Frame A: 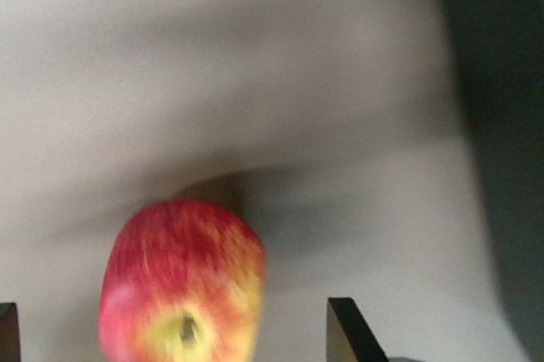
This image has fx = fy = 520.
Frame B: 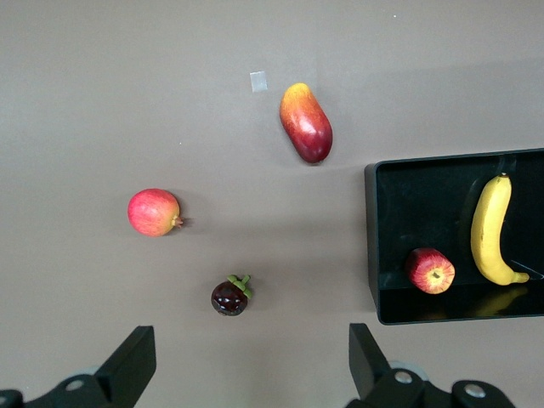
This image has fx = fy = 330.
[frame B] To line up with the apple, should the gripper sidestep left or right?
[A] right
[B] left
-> A
